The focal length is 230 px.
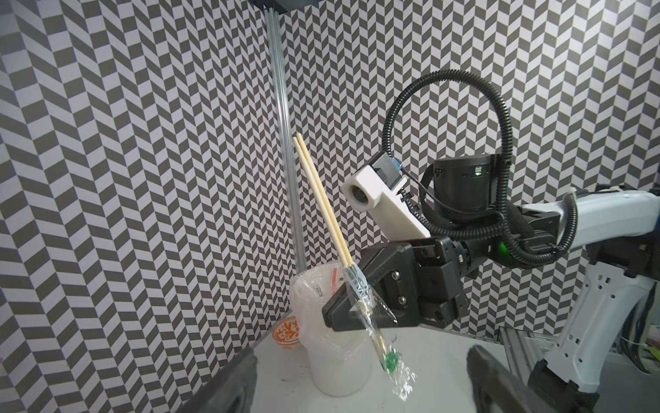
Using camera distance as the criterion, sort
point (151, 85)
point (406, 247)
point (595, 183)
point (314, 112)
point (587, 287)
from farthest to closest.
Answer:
point (314, 112) > point (595, 183) > point (151, 85) > point (587, 287) > point (406, 247)

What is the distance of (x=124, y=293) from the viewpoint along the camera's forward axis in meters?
0.425

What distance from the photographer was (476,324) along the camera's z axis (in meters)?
0.713

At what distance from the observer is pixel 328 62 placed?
685mm

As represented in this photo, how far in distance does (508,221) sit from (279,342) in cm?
59.5

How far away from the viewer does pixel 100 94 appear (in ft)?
1.265

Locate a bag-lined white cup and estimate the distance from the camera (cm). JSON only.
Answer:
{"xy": [335, 357], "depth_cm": 45.5}

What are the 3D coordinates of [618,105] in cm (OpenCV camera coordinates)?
(57.0, -23.8, 49.1)

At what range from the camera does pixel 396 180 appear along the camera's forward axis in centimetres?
21.9

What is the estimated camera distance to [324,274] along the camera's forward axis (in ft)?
1.968

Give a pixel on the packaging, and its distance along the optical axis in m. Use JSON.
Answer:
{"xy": [393, 360], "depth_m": 0.172}

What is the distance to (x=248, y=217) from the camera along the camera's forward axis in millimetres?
671

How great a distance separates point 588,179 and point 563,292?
0.275m

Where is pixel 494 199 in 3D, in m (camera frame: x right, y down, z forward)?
(0.154, -0.024, 0.248)

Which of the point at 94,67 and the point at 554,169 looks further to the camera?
the point at 554,169

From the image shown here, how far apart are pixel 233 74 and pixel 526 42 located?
70.6cm

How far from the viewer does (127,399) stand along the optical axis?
1.423ft

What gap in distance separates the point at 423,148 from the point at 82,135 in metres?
0.696

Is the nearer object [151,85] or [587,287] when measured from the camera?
[587,287]
